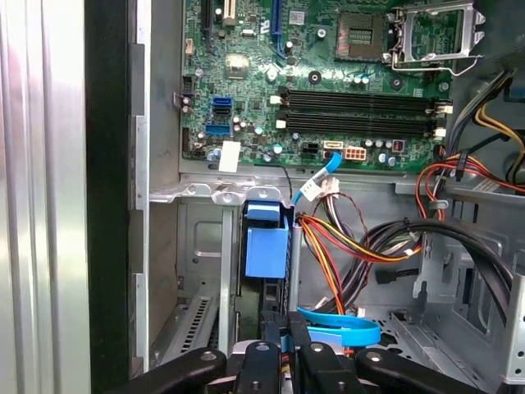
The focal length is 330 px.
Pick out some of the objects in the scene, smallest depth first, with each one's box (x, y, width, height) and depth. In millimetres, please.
- blue plastic drive bracket: [298, 308, 83, 39]; 164 mm
- blue plastic drive bracket: [245, 217, 44, 61]; 169 mm
- black cable bundle: [316, 219, 197, 104]; 214 mm
- red and yellow wire: [299, 215, 122, 48]; 254 mm
- red and yellow wire: [304, 227, 41, 87]; 255 mm
- blue cable: [292, 153, 50, 52]; 258 mm
- red and yellow wire: [415, 155, 110, 66]; 268 mm
- metal CPU socket bracket: [391, 0, 95, 76]; 284 mm
- black RAM slot: [281, 89, 154, 26]; 290 mm
- black RAM slot: [286, 113, 149, 25]; 292 mm
- green motherboard: [180, 0, 279, 172]; 295 mm
- metal computer case: [130, 0, 395, 392]; 326 mm

